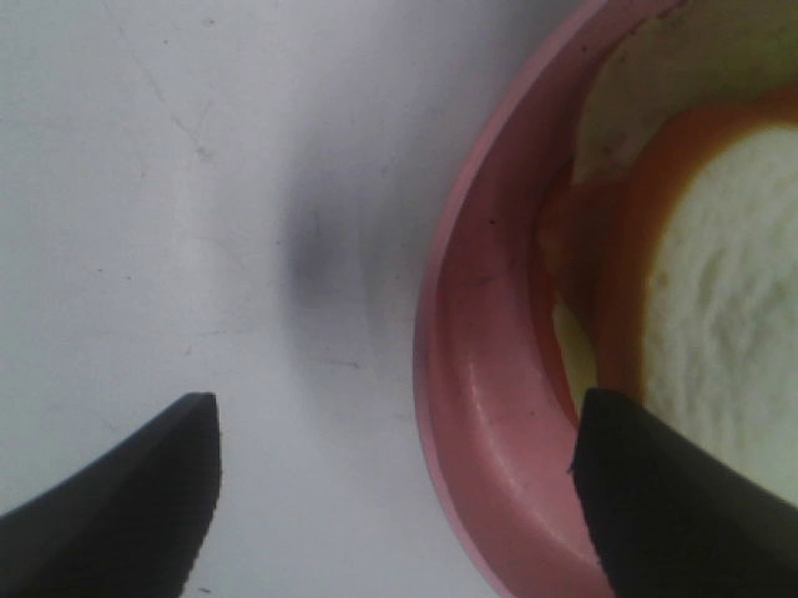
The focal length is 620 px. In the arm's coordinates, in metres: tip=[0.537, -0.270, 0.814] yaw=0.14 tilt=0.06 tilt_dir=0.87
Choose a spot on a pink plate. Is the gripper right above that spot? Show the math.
Pink plate: pixel (496, 430)
Spot straight below the gripper: (385, 321)
Offset right in the picture ≈ 0.031 m
Offset up in the picture ≈ -0.029 m
Picture right, in the arm's axes = (cos(yaw), sin(yaw)) = (cos(0.14), sin(0.14)) = (0.990, 0.140)
Picture up, in the arm's axes = (-sin(yaw), cos(yaw)) = (-0.140, 0.990)
Move = offset right × picture right + offset up × picture up = 0.031 × (0.990, 0.140) + (-0.029) × (-0.140, 0.990) = (0.035, -0.024) m
Goal = tip + move = (0.537, -0.270) + (0.035, -0.024) = (0.572, -0.294) m
Distance to move = √(0.035² + (-0.024)²) = 0.042 m
Lined up (within 0.02 m)? 0.042 ≥ 0.02, so no
